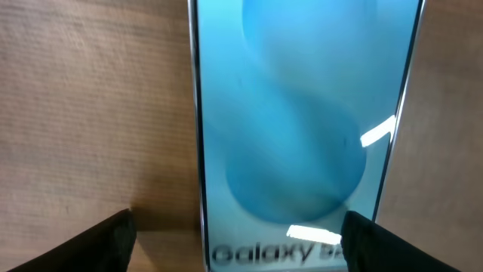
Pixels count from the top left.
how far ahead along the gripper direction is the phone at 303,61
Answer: approx. 0.5 centimetres
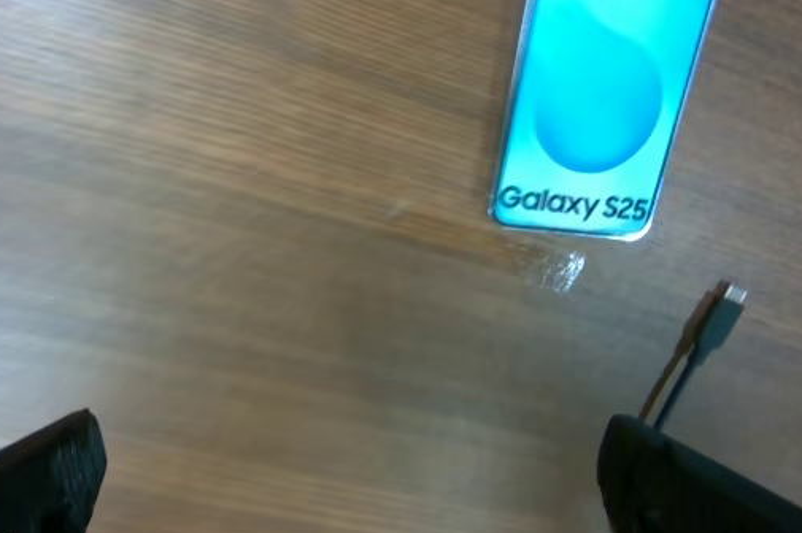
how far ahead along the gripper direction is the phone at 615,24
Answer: approx. 13.6 centimetres
